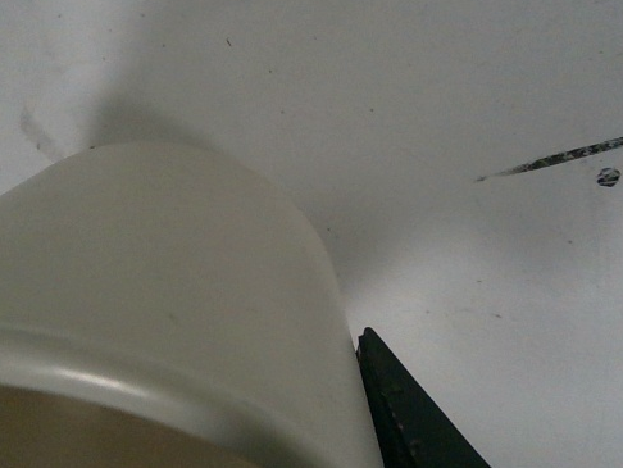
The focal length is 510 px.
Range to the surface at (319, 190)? Maybe 15 cm.
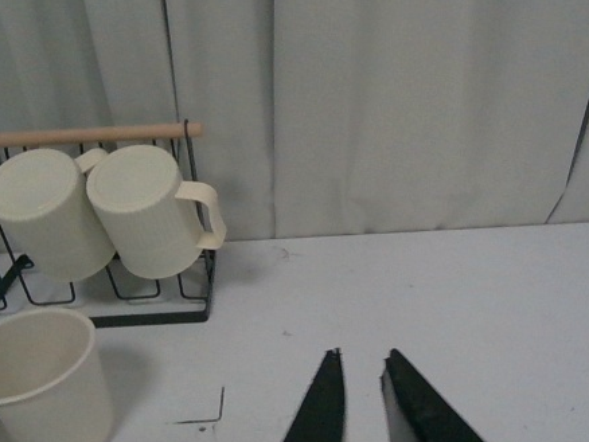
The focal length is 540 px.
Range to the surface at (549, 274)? Maybe 59 cm.
